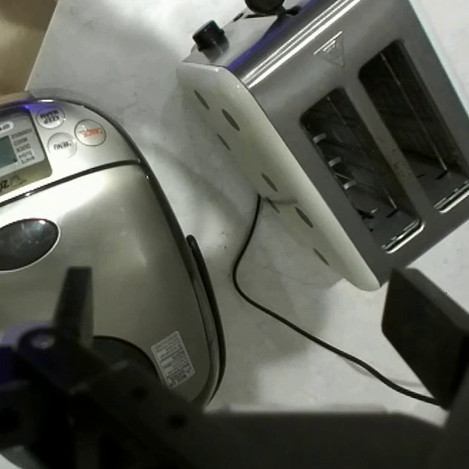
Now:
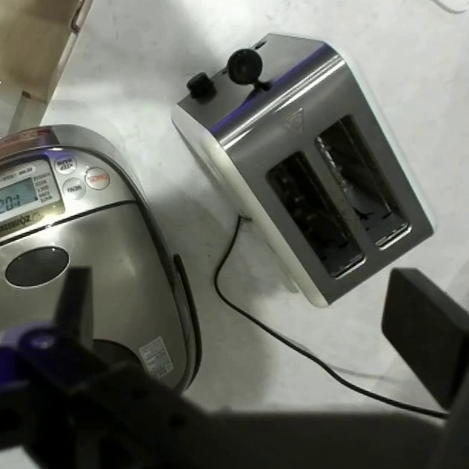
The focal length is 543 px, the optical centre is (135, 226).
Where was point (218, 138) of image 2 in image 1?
[240, 75]
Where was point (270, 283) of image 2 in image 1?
[297, 277]
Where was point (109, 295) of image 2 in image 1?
[111, 279]
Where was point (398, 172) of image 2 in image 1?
[459, 114]
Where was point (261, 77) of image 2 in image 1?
[286, 3]
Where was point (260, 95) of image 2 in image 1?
[287, 21]
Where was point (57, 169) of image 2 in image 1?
[40, 123]
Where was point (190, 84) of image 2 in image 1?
[197, 35]
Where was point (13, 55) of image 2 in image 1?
[1, 66]
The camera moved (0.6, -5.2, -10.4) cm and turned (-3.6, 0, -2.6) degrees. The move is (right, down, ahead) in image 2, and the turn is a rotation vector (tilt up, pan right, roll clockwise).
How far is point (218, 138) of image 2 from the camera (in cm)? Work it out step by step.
Match in image 1: (240, 75)
Lens distortion: small
With the camera's turn undone = (240, 75) rotated by (3.6, 0, 2.6) degrees = (250, 43)
Shift in y = 43 - 138 = -95 px
Pixels from centre = 43 - 226 = -183 px
Depth = (focal length · move down - pixels from centre · move ahead) / shift = (543 · (-5.2) - (-183) · (-10.4)) / (-95) = (-2823.6 - 1903.2) / (-95) = -4726.8 / (-95) = 49.8 cm
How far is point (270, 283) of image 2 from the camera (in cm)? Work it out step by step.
Match in image 1: (297, 277)
Lens distortion: small
With the camera's turn undone = (297, 277) rotated by (3.6, 0, 2.6) degrees = (295, 250)
Shift in y = 250 - 283 = -33 px
Pixels from centre = 250 - 226 = 24 px
Depth = (focal length · move down - pixels from centre · move ahead) / shift = (543 · (-5.2) - 24 · (-10.4)) / (-33) = (-2823.6 - (-249.6)) / (-33) = -2574 / (-33) = 78.0 cm
